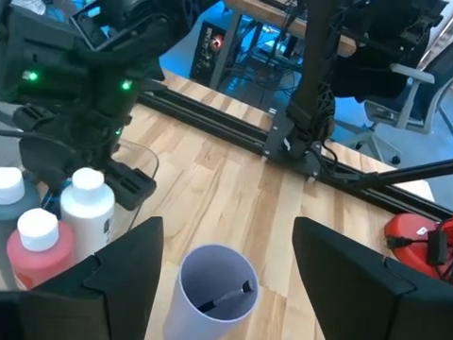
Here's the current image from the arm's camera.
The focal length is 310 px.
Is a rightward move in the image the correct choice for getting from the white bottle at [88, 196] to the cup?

yes

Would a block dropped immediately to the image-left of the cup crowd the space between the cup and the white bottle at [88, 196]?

yes

